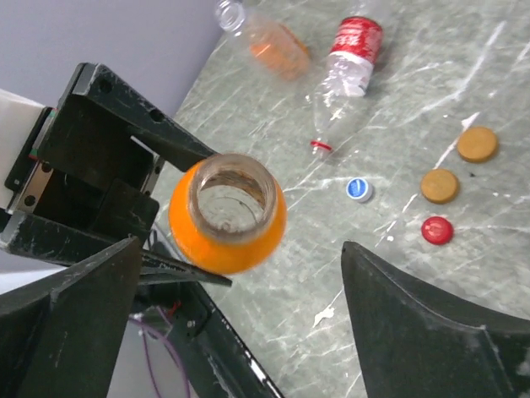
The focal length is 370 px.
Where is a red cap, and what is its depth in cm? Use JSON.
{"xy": [437, 228], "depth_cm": 41.2}
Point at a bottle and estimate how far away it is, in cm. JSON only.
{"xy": [258, 34], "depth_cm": 44.4}
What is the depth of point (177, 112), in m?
0.81
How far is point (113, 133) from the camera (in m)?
0.23
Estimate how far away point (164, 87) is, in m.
0.75
